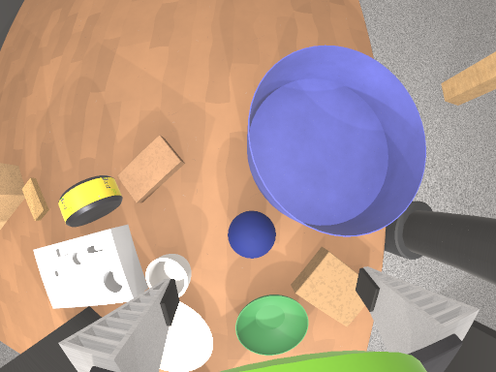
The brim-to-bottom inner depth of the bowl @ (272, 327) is 2.9 cm.
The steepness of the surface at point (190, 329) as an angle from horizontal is 0 deg.
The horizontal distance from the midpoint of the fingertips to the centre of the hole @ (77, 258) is 23.6 cm.
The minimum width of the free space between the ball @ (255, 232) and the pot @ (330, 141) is 1.5 cm.
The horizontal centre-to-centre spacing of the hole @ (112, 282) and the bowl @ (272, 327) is 21.1 cm.
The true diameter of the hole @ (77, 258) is 1.7 cm.
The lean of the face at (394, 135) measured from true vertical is 0 deg.
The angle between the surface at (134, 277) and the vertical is 0 deg.
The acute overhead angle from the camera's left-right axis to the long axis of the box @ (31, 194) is 53 deg.
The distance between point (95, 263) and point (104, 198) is 9.0 cm.
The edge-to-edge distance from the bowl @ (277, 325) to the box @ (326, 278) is 0.8 cm.
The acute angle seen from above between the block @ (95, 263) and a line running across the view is 16 deg.
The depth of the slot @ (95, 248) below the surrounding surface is 1.7 cm.
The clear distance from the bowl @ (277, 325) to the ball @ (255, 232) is 5.3 cm.
